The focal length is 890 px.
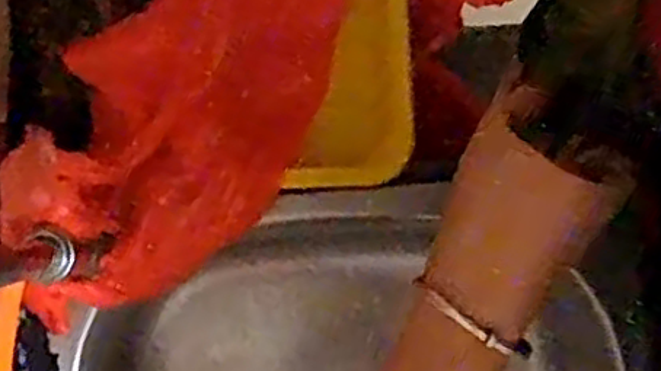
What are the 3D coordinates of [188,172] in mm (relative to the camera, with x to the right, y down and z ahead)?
(-85, -8, 524)

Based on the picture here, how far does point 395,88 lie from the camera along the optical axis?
533 millimetres

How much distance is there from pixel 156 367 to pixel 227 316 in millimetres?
64

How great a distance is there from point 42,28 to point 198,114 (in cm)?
11.8

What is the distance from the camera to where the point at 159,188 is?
0.519m

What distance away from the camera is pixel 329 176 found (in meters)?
0.530

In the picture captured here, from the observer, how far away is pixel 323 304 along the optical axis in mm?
663

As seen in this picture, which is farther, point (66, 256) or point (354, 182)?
point (354, 182)

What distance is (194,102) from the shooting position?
52.7cm

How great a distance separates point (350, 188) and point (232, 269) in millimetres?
163

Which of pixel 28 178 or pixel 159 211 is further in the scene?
pixel 159 211

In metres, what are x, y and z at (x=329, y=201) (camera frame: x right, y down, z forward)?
(-0.001, 0.009, 0.535)

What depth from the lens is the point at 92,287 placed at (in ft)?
1.677

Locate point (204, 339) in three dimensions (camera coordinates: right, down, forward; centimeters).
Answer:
(-9.4, 11.4, 66.0)

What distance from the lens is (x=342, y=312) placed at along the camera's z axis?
2.174 feet

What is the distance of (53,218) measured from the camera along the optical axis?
0.459 metres

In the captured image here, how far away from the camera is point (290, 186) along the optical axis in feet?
1.719

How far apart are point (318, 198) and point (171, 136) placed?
0.095m

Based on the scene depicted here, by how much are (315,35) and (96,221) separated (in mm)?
176

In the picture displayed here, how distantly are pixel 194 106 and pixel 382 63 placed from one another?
0.116 meters

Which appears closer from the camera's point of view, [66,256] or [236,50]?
[66,256]
